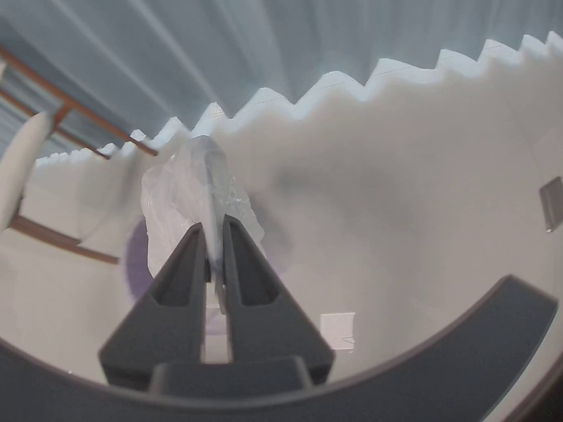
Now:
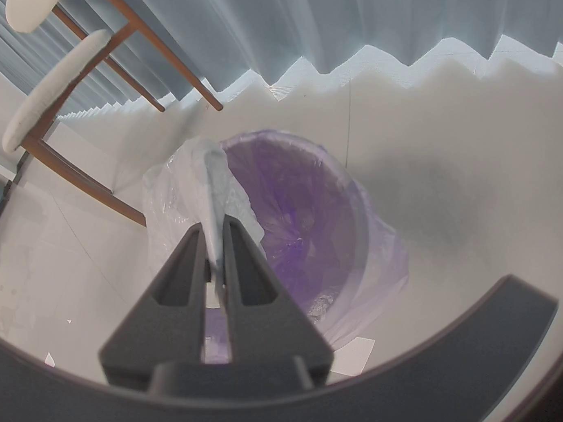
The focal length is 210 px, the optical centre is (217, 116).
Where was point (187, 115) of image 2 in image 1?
[130, 160]
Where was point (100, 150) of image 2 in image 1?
[57, 202]
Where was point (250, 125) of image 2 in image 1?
hidden
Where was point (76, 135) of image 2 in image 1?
[32, 185]
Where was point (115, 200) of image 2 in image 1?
[83, 249]
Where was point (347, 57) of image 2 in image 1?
[246, 102]
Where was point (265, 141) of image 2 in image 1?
hidden
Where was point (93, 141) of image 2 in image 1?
[49, 193]
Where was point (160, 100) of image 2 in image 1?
[102, 149]
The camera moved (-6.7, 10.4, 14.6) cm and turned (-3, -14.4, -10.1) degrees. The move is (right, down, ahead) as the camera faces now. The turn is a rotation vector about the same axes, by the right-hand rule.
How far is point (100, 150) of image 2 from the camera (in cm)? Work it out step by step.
In image 1: (57, 202)
Lens distortion: too large to triangulate
Depth ~ 107.7 cm
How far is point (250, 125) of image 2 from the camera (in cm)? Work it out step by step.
In image 1: hidden, so can't triangulate
Depth ~ 58.2 cm
